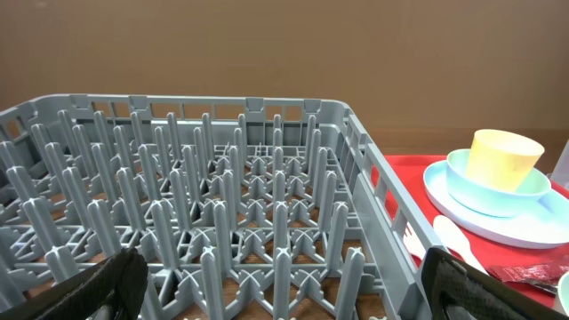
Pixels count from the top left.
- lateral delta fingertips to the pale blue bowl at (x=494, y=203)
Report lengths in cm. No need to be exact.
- right by 27 centimetres
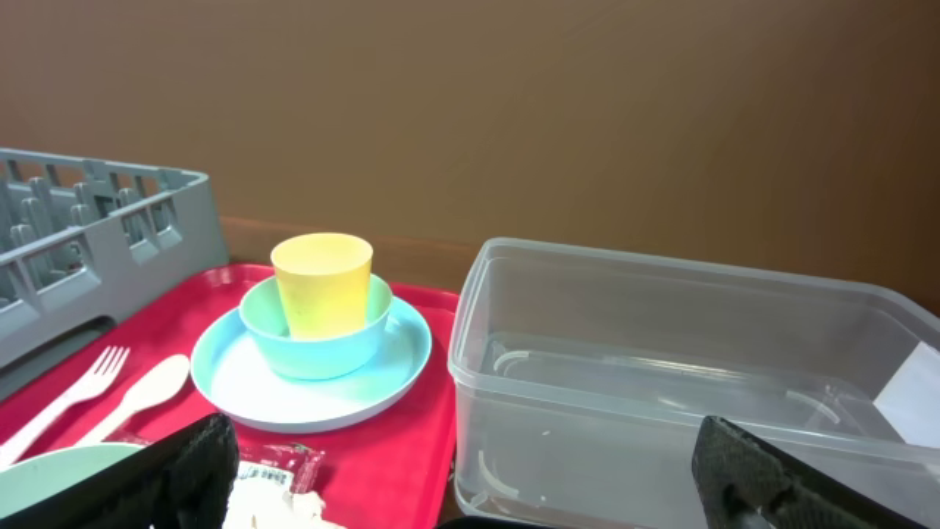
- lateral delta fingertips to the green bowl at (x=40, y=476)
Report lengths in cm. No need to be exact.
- left by 21 centimetres
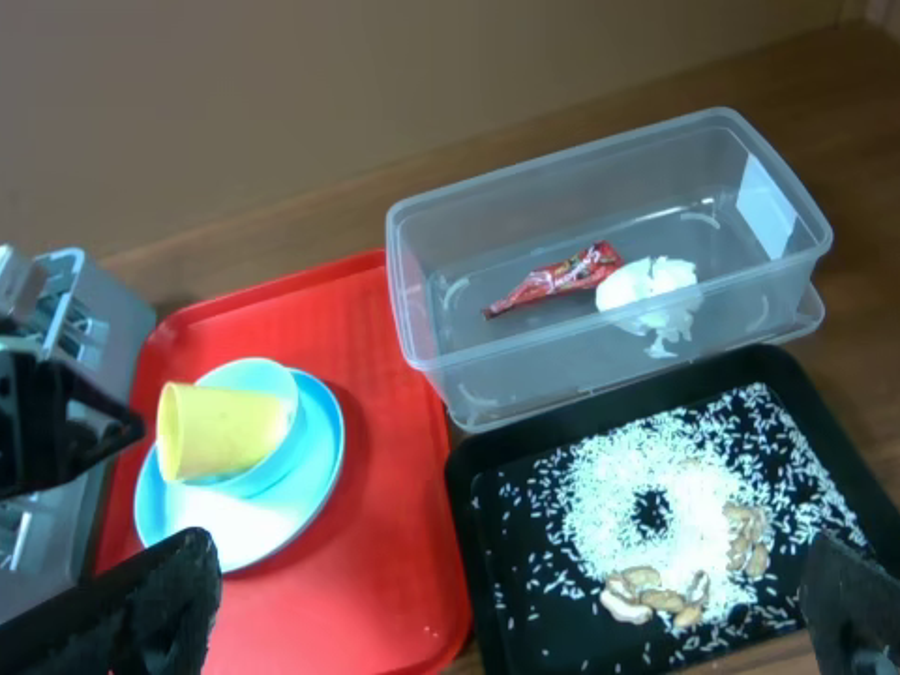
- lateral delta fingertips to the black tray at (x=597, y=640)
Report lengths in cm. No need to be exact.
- right by 5 centimetres
